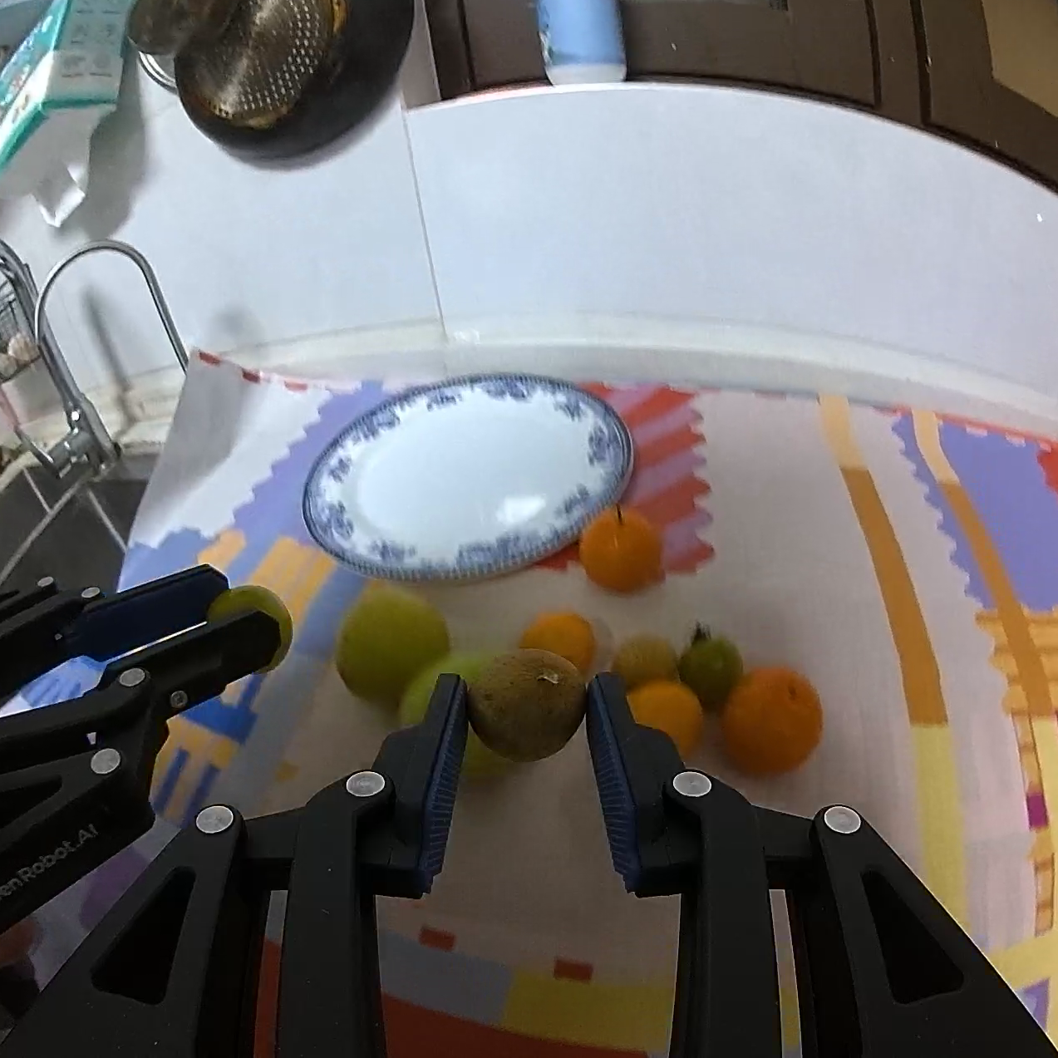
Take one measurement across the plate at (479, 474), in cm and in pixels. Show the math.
Actual size ≈ 21.5 cm
Edge pixels: (303, 507), (633, 450)
Apparent size = √((633 - 303)² + (507 - 450)²) = 335 px
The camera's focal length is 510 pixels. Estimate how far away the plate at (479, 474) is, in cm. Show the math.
Depth = focal length · actual size / apparent size = 510 · 21.5 / 335 = 32.7 cm
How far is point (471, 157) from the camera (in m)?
0.290
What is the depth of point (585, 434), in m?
0.339
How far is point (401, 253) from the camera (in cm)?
35.8
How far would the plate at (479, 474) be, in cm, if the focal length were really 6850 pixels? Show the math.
Depth = focal length · actual size / apparent size = 6850 · 21.5 / 335 = 439.6 cm
